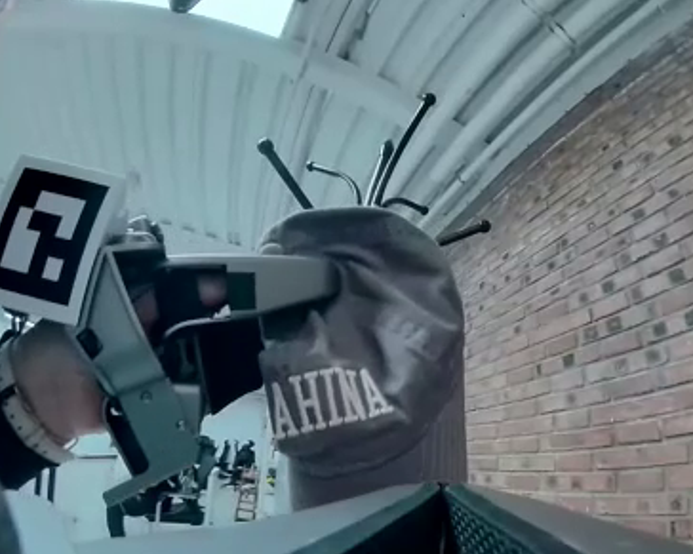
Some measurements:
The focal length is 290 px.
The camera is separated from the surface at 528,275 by three feet.
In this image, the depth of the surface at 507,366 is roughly three feet.
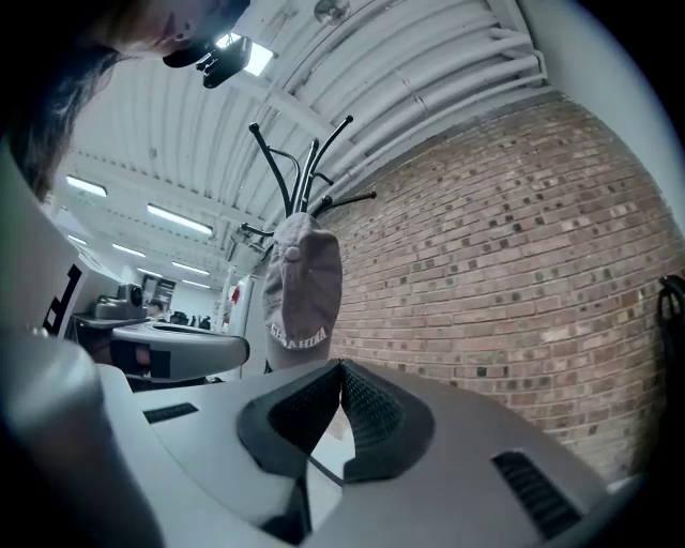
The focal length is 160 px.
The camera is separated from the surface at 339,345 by four feet.
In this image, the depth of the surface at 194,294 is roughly twelve feet.
